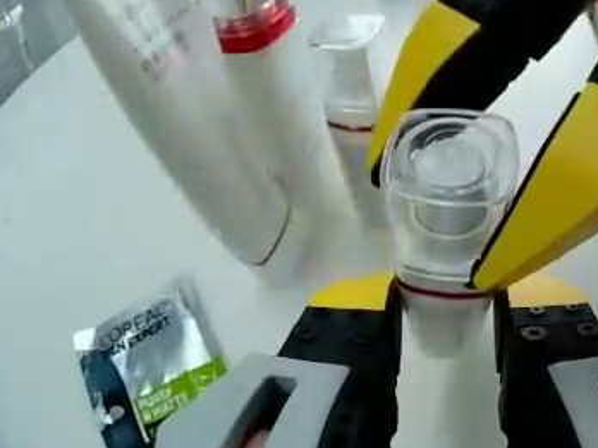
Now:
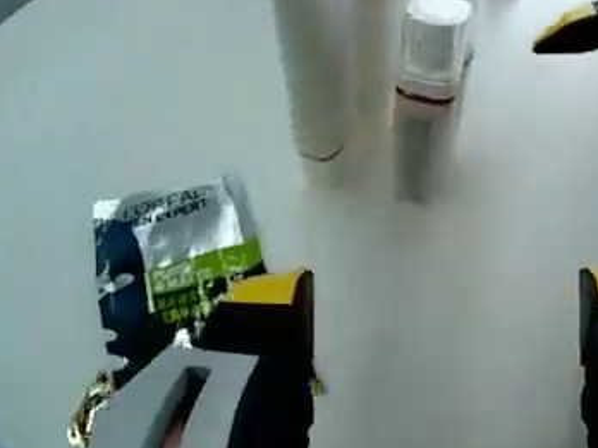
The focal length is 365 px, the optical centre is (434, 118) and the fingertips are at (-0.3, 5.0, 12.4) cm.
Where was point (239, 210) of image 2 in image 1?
[200, 324]
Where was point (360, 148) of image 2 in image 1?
[301, 221]
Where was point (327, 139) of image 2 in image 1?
[257, 239]
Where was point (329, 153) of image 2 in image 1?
[266, 252]
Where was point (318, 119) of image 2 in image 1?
[237, 224]
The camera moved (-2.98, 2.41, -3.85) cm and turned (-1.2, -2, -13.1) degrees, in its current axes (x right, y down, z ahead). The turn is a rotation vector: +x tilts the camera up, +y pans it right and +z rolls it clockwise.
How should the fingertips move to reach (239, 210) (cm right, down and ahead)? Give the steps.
Same point in image 1: (200, 324)
Lens distortion: too large to triangulate
Estimated depth ≈ 19.4 cm
Right of the camera ≈ -11.9 cm
Down from the camera ≈ 5.6 cm
Offset = (right, down, depth) - fingertips = (-11.9, 5.6, 19.4) - (-0.3, 5.0, 12.4) = (-11.6, 0.6, 7.0) cm
Between the fingers? no
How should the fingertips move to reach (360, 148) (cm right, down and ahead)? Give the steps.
Same point in image 1: (301, 221)
Lens distortion: too large to triangulate
Estimated depth ≈ 21.3 cm
Right of the camera = (x - centre x) * depth / focal length = (360 - 434) * 21.3 / 365 = -4.3 cm
Down from the camera = (y - centre y) * depth / focal length = (148 - 118) * 21.3 / 365 = 1.8 cm
Offset = (right, down, depth) - fingertips = (-4.3, 1.8, 21.3) - (-0.3, 5.0, 12.4) = (-4.0, -3.2, 8.9) cm
Between the fingers? no
